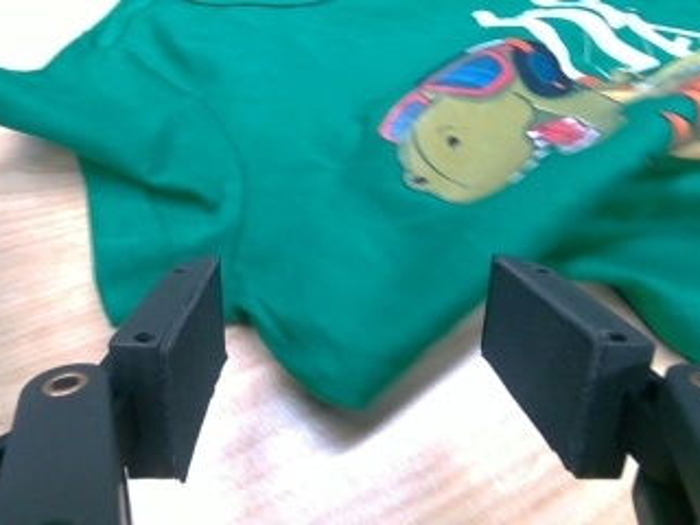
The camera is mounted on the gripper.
[request] Okay, the surface at (267, 38) versus the shirt located at (300, 197): which one's closer to the camera?
[reply] shirt located at (300, 197)
[request] Does the surface at (296, 484) sit beyond the 30 cm mark from the camera?
[reply] Nope.
[request] Please report the distance between the lens and the surface at (390, 416). Answer in cm. Digits only.
[reply] 13.1
[request] Depth of the surface at (359, 414) from the viewer, in cm? Digits only.
[reply] 12.8
